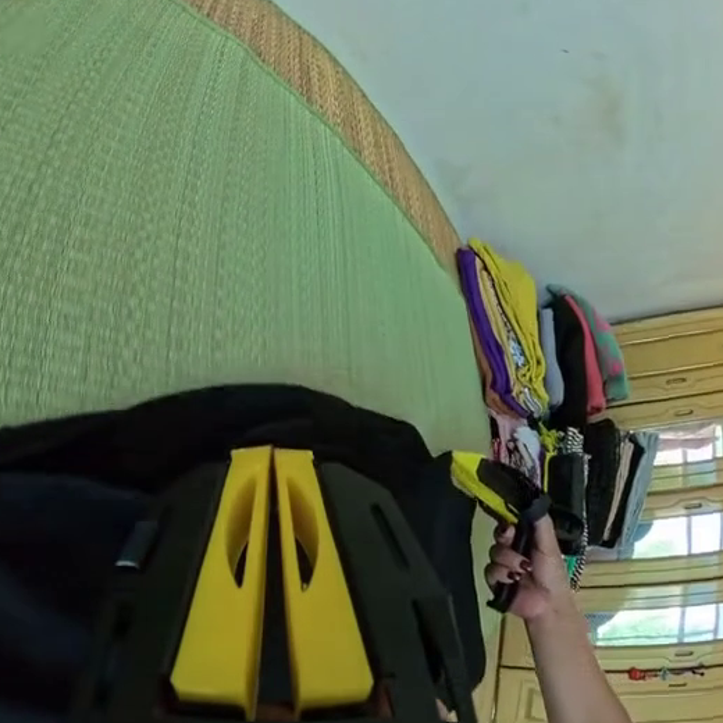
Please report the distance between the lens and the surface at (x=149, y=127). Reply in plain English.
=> Relative to the camera, the surface at (x=149, y=127) sits at a depth of 277 mm.
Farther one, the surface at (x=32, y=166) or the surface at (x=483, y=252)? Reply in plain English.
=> Checking the surface at (x=32, y=166) against the surface at (x=483, y=252), the farther from the camera turns out to be the surface at (x=483, y=252).
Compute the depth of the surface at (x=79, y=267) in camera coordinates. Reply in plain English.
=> In camera coordinates, the surface at (x=79, y=267) has a depth of 196 mm.
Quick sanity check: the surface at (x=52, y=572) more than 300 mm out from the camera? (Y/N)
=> N
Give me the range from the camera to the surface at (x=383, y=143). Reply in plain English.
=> By my estimate, the surface at (x=383, y=143) is 858 mm from the camera.
